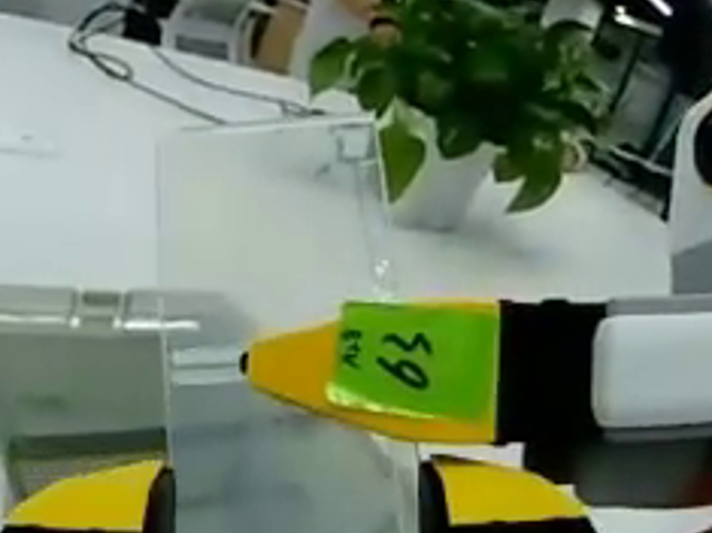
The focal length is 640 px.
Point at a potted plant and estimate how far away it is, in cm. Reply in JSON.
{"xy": [480, 95], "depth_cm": 67.7}
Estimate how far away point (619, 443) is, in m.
0.103
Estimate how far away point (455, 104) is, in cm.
69.0
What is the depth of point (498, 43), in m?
0.670
